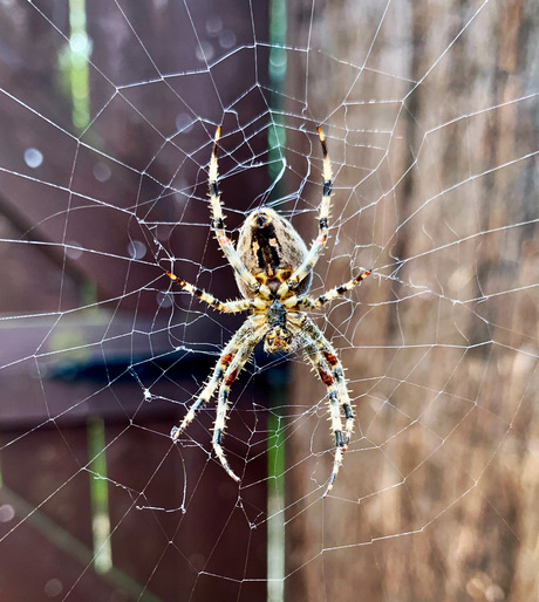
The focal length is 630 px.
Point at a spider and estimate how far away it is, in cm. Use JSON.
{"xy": [272, 309], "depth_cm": 7.6}
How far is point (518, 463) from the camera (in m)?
0.060
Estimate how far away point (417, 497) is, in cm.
7.2
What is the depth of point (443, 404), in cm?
6.9
